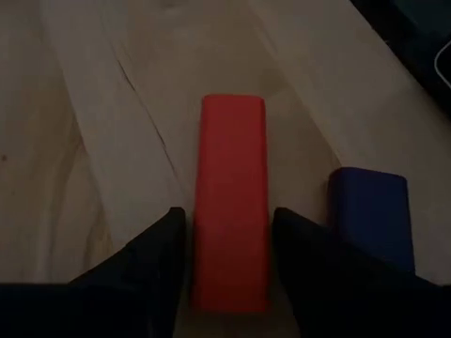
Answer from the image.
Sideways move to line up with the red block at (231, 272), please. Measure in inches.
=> 0.1 inches to the left
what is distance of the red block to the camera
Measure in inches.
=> roughly 3.5 inches
